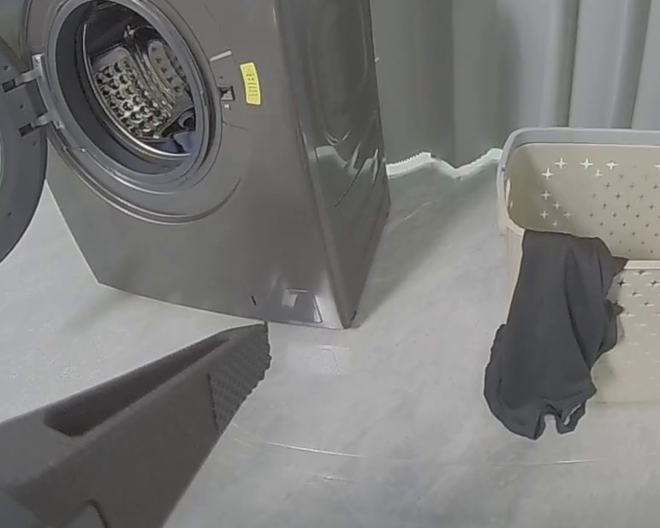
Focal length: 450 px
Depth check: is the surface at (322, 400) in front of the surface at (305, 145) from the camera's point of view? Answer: no
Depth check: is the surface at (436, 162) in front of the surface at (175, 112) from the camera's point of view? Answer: no
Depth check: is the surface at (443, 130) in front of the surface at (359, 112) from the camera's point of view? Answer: no
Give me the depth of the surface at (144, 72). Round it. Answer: 0.90 metres
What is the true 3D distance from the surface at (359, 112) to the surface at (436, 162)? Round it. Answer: 0.47 metres
